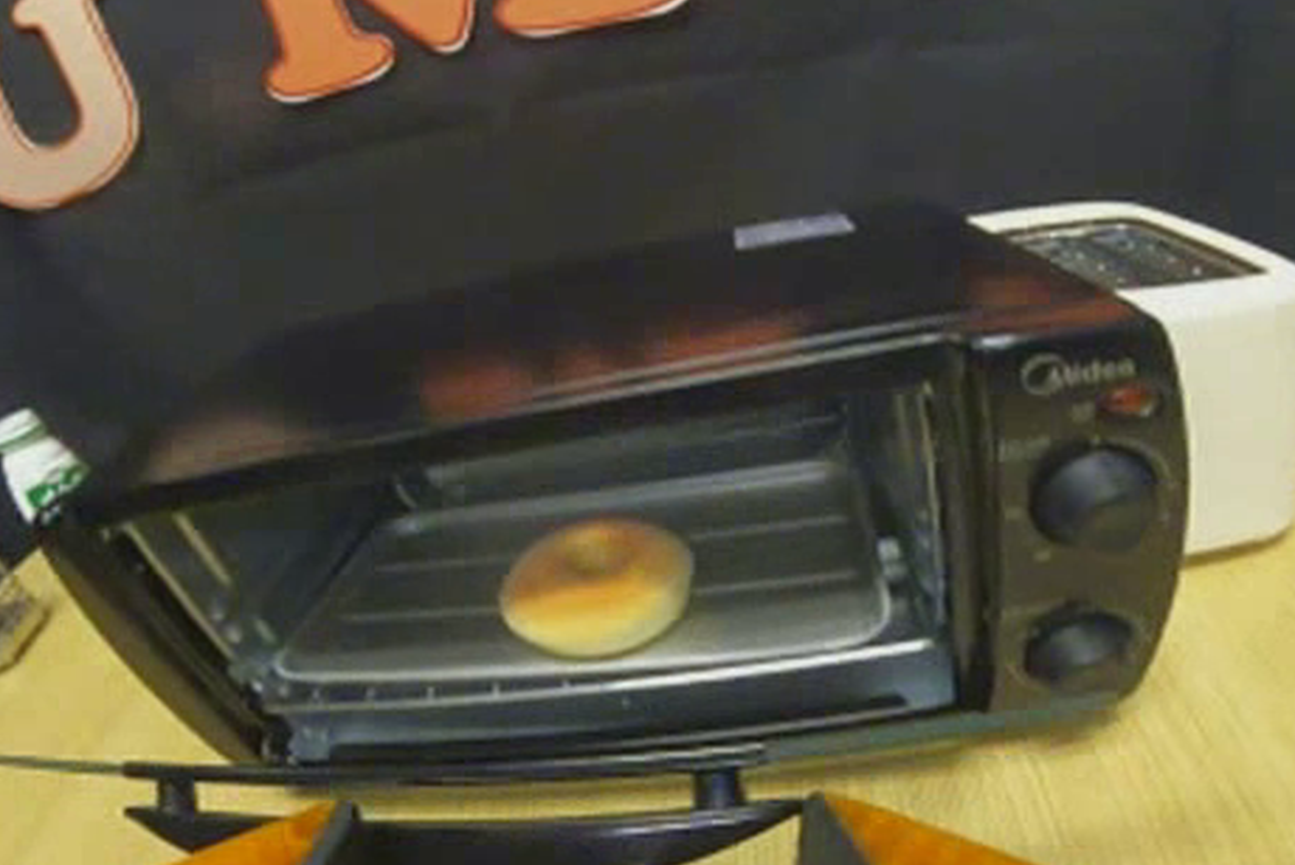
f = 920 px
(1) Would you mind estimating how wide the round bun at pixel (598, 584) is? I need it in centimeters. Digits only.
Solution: 7.3
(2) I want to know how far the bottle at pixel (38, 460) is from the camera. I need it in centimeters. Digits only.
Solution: 58.6
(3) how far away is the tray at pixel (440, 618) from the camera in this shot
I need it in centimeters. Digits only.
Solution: 36.6
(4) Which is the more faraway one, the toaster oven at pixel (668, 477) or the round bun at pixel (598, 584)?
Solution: toaster oven
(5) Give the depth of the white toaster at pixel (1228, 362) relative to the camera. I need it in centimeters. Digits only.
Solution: 29.7
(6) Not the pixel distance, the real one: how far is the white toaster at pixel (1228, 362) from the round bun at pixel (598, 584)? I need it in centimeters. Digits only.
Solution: 27.1
